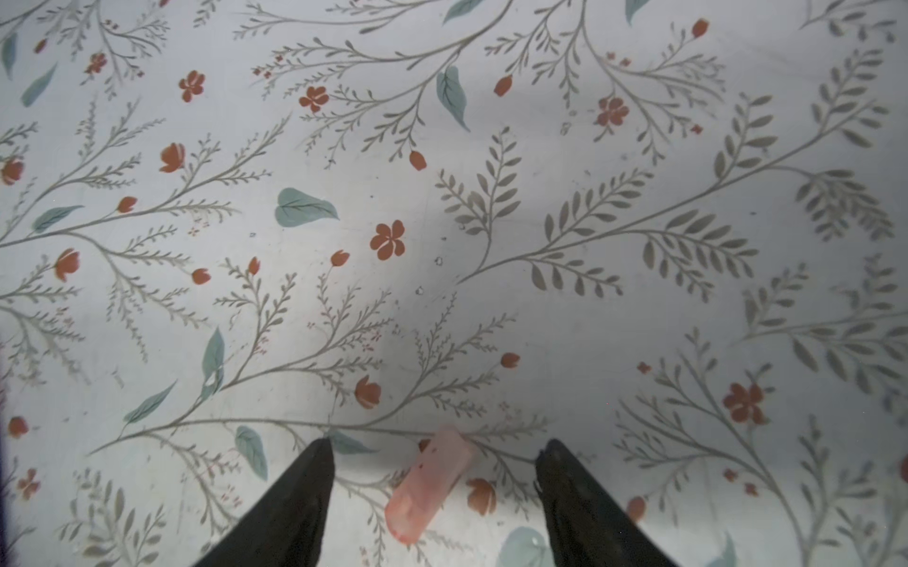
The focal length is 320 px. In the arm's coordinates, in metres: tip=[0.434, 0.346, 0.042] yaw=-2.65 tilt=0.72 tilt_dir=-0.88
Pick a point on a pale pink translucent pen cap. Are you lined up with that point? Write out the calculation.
Pale pink translucent pen cap: at (417, 499)
Going straight down, the gripper lands at: (447, 435)
Error right in the picture ≈ -0.011 m
Error up in the picture ≈ -0.021 m
Picture right, in the arm's axes = (cos(yaw), sin(yaw)) = (cos(-2.65), sin(-2.65)) = (-0.882, -0.472)
Picture up, in the arm's axes = (-sin(yaw), cos(yaw)) = (0.472, -0.882)
Move = error right × picture right + error up × picture up = -0.011 × (-0.882, -0.472) + (-0.021) × (0.472, -0.882) = (0.000, 0.024) m
Target = tip + move = (0.434, 0.346) + (0.000, 0.024) = (0.434, 0.370) m
Length of the move = √(0.000² + 0.024²) = 0.024 m
Lined up (within 0.02 m)? 0.024 ≥ 0.02, so no
